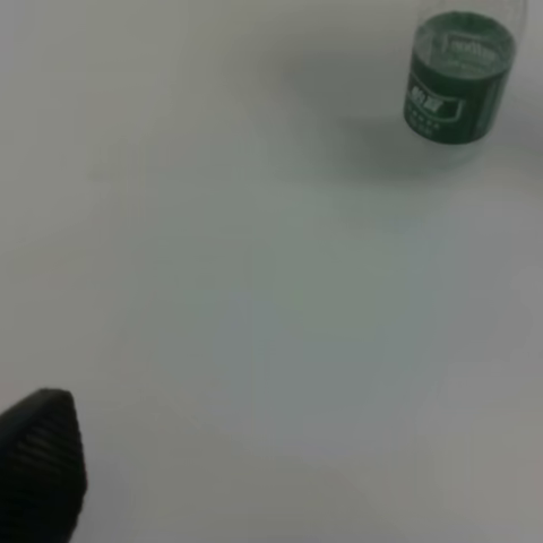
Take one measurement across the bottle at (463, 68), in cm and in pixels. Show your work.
Actual span: about 5.4 cm
Endpoints: (411, 61), (508, 75)
Apparent span = sqrt((508 - 411)^2 + (75 - 61)^2) = 98 px
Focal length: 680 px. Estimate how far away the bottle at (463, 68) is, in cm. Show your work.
Distance from the camera = focal length * actual span / apparent span = 680 * 5.4 / 98 = 37.5 cm
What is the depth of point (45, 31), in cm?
51.6
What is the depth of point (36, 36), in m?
0.512
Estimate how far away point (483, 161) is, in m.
0.444
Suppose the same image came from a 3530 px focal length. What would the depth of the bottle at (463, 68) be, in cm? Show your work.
Distance from the camera = focal length * actual span / apparent span = 3530 * 5.4 / 98 = 194.5 cm
